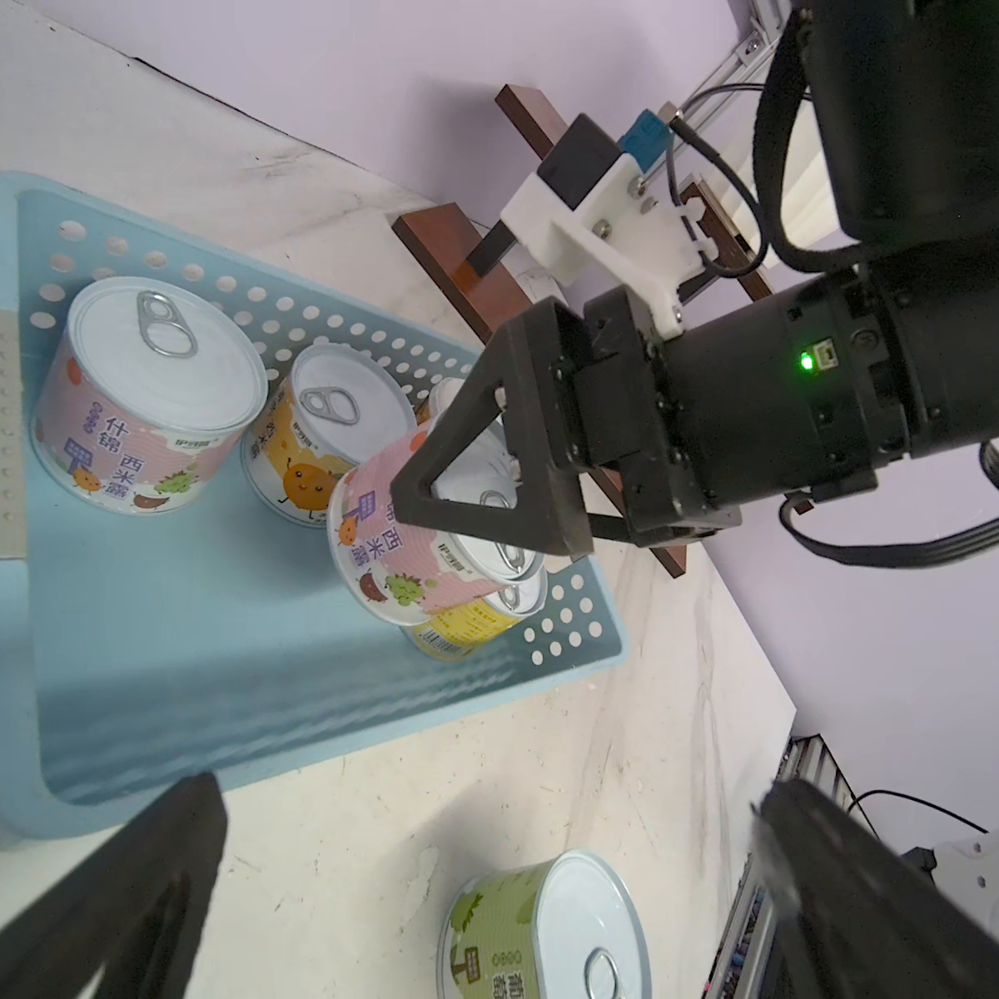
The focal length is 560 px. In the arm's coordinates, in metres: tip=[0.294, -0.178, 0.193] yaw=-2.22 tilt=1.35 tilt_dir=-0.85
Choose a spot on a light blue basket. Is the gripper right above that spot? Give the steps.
Light blue basket: pixel (176, 643)
Spot straight below the gripper: (142, 959)
Error right in the picture ≈ -0.030 m (measured in the arm's xy plane; from this camera angle, the point appears right of the landing spot)
Error up in the picture ≈ 0.097 m
Picture right, in the arm's axes = (cos(yaw), sin(yaw)) = (cos(-2.22), sin(-2.22)) = (-0.605, -0.797)
Picture up, in the arm's axes = (-sin(yaw), cos(yaw)) = (0.797, -0.605)
Move = error right × picture right + error up × picture up = -0.030 × (-0.605, -0.797) + 0.097 × (0.797, -0.605) = (0.095, -0.035) m
New position = tip + move = (0.294, -0.178) + (0.095, -0.035) = (0.389, -0.213) m
Length of the move = √(0.095² + (-0.035)²) = 0.101 m
Lined up (within 0.02 m)? 0.101 ≥ 0.02, so no
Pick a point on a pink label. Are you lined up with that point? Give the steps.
Pink label: pixel (132, 466)
Spot straight below the gripper: (142, 959)
Error right in the picture ≈ -0.077 m
Error up in the picture ≈ 0.135 m
Picture right, in the arm's axes = (cos(yaw), sin(yaw)) = (cos(-2.22), sin(-2.22)) = (-0.605, -0.797)
Picture up, in the arm's axes = (-sin(yaw), cos(yaw)) = (0.797, -0.605)
Move = error right × picture right + error up × picture up = -0.077 × (-0.605, -0.797) + 0.135 × (0.797, -0.605) = (0.154, -0.020) m
New position = tip + move = (0.294, -0.178) + (0.154, -0.020) = (0.448, -0.198) m
Length of the move = √(0.154² + (-0.020)²) = 0.155 m
Lined up (within 0.02 m)? 0.155 ≥ 0.02, so no
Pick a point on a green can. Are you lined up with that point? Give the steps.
Green can: pixel (543, 934)
Spot straight below the gripper: (142, 959)
Error right in the picture ≈ 0.132 m
Error up in the picture ≈ 0.013 m
Picture right, in the arm's axes = (cos(yaw), sin(yaw)) = (cos(-2.22), sin(-2.22)) = (-0.605, -0.797)
Picture up, in the arm's axes = (-sin(yaw), cos(yaw)) = (0.797, -0.605)
Move = error right × picture right + error up × picture up = 0.132 × (-0.605, -0.797) + 0.013 × (0.797, -0.605) = (-0.069, -0.113) m
New position = tip + move = (0.294, -0.178) + (-0.069, -0.113) = (0.225, -0.291) m
Length of the move = √((-0.069)² + (-0.113)²) = 0.132 m
Lined up (within 0.02 m)? 0.132 ≥ 0.02, so no
